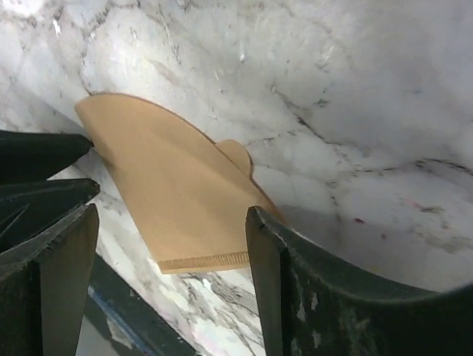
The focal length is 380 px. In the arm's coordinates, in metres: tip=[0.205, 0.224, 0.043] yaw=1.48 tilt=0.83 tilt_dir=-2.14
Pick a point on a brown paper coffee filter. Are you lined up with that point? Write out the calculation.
Brown paper coffee filter: at (187, 196)
Where the gripper would land if lowered straight down: (221, 183)
Offset right in the picture ≈ -0.022 m
Offset up in the picture ≈ -0.017 m
Picture right, in the arm's axes = (cos(yaw), sin(yaw)) = (cos(1.48), sin(1.48)) = (0.091, 0.996)
Picture up, in the arm's axes = (-sin(yaw), cos(yaw)) = (-0.996, 0.091)
Move = offset right * picture right + offset up * picture up = -0.022 * (0.091, 0.996) + (-0.017) * (-0.996, 0.091) = (0.015, -0.023) m
Goal = tip + move = (0.205, 0.224) + (0.015, -0.023) = (0.220, 0.201) m
Distance to move = sqrt(0.015^2 + (-0.023)^2) = 0.027 m
Lined up (within 0.02 m)? 0.027 >= 0.02, so no
